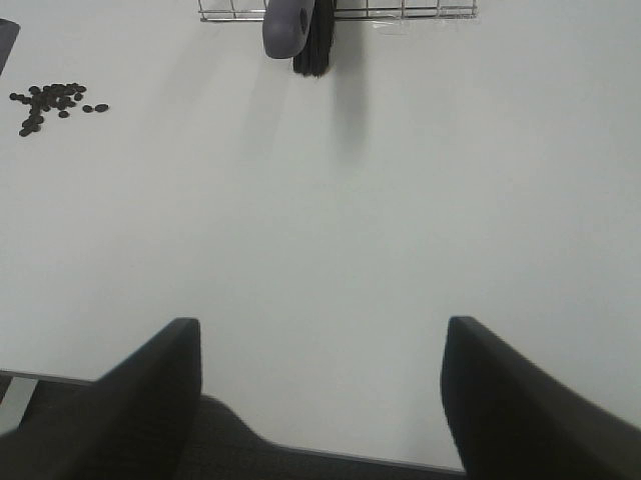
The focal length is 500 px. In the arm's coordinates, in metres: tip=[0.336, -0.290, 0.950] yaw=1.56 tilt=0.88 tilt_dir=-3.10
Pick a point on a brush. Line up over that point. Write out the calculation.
Brush: at (316, 48)
Going straight down, the gripper lands at: (334, 448)
Offset right in the image ≈ -0.012 m
Offset up in the image ≈ 0.361 m
Image right, in the arm's axes = (cos(yaw), sin(yaw)) = (cos(1.56), sin(1.56)) = (0.011, 1.000)
Image up, in the arm's axes = (-sin(yaw), cos(yaw)) = (-1.000, 0.011)
Move = offset right × image right + offset up × image up = -0.012 × (0.011, 1.000) + 0.361 × (-1.000, 0.011) = (-0.361, -0.008) m
Target = tip + move = (0.336, -0.290) + (-0.361, -0.008) = (-0.025, -0.298) m
Distance to move = √((-0.361)² + (-0.008)²) = 0.361 m
Lined up already (within 0.02 m)? 0.361 ≥ 0.02, so no
